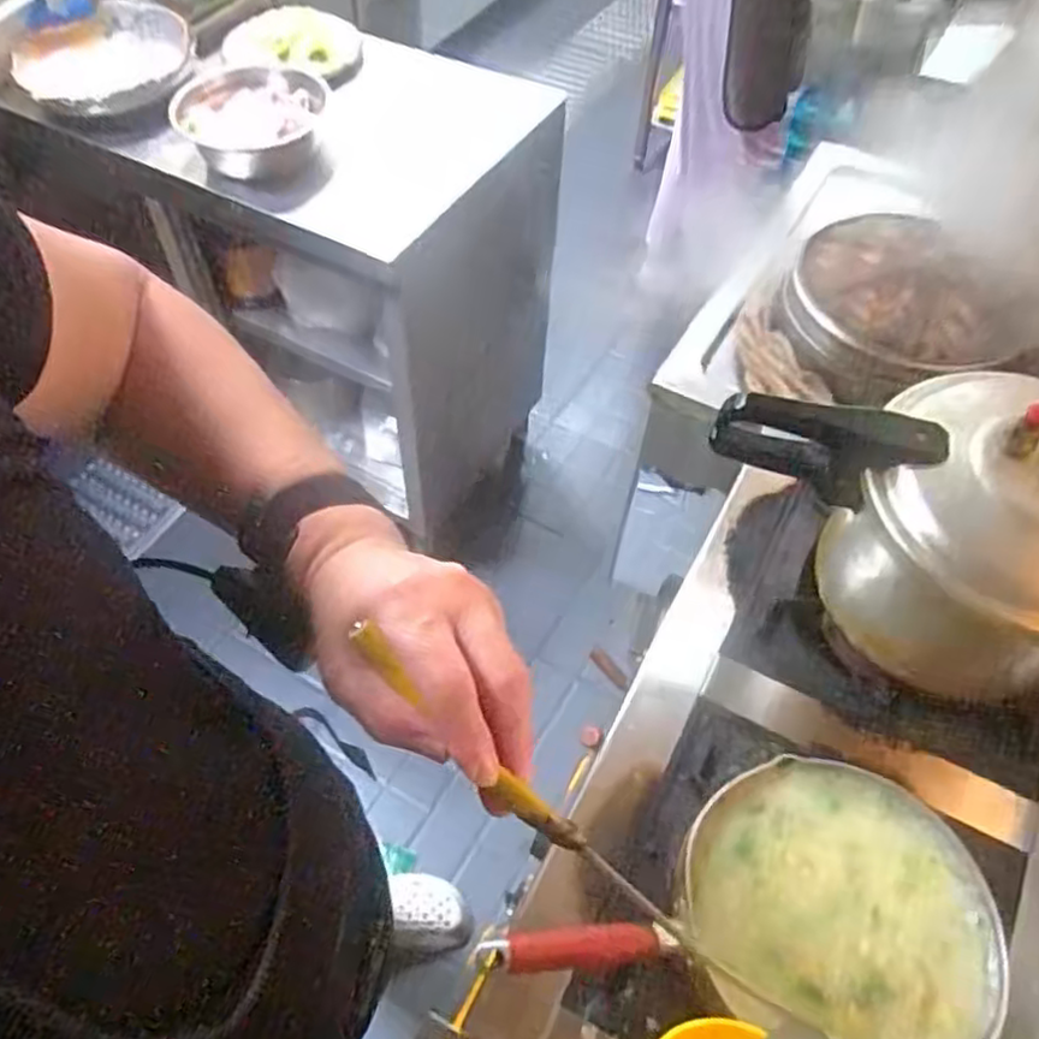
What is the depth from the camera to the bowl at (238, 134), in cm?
113.9
